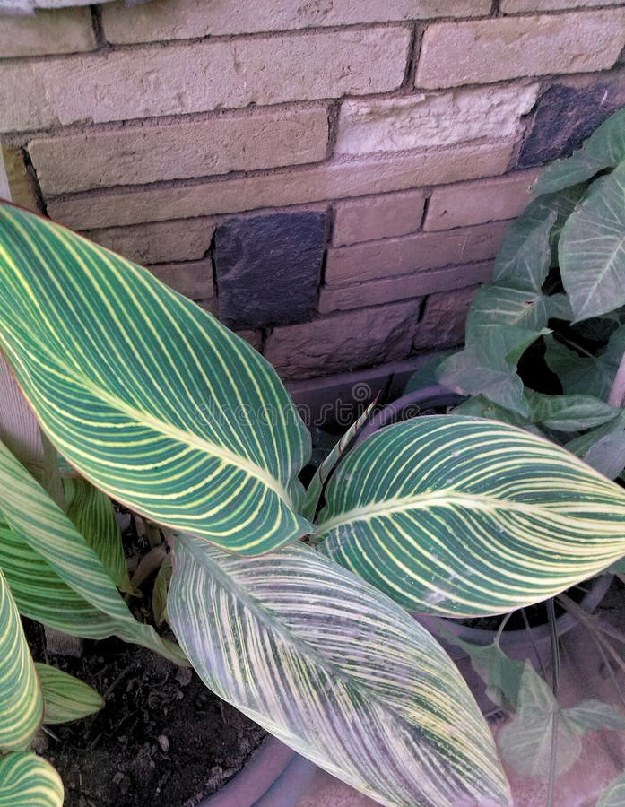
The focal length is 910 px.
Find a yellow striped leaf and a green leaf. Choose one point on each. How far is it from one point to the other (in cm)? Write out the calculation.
Yellow striped leaf: at (98, 527), depth ≈ 68.3 cm
Green leaf: at (330, 465), depth ≈ 67.5 cm
Offset in the image plane ≈ 18.1 cm
Depth offset = 68.3 − 67.5 = 0.8 cm
Distance = √(offset in the image plane² + depth offset²) = √(18.1² + 0.8²) = 18.1 cm
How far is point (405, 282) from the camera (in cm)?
89.3
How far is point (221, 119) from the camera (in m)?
0.70
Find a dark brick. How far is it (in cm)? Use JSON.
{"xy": [269, 268], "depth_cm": 82.3}
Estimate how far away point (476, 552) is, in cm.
61.0
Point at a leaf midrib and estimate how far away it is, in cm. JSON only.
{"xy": [164, 432], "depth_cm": 56.1}
